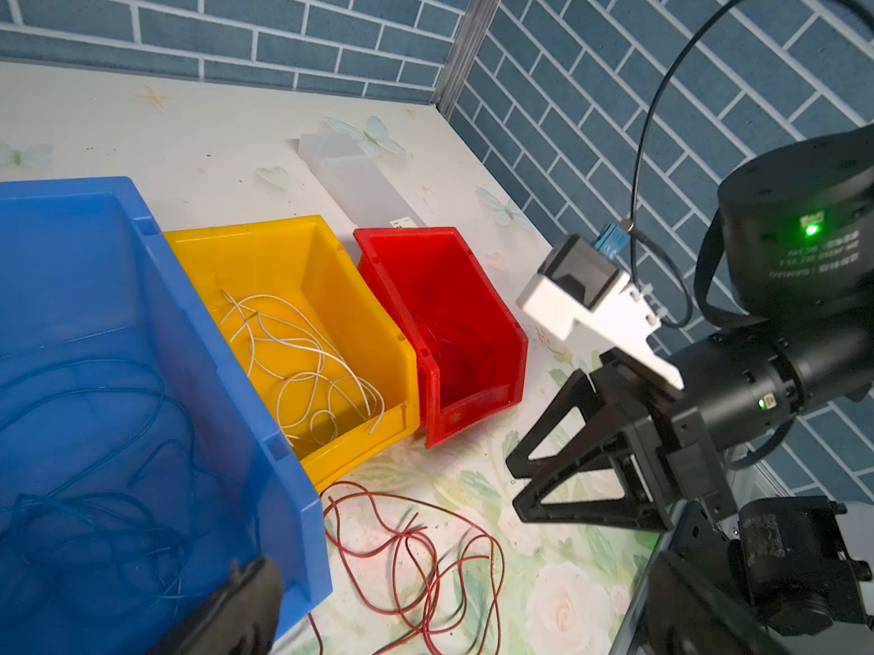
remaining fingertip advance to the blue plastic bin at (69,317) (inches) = 6.2
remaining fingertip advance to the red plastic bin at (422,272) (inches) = 13.2
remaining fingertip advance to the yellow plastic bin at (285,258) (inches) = 9.7
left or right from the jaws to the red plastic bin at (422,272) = left
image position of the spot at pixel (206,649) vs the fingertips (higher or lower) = lower
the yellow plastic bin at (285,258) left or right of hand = left
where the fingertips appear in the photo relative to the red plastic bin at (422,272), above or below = below
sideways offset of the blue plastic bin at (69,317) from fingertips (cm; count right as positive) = -24.3
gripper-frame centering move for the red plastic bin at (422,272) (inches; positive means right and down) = (-1.6, 1.3)
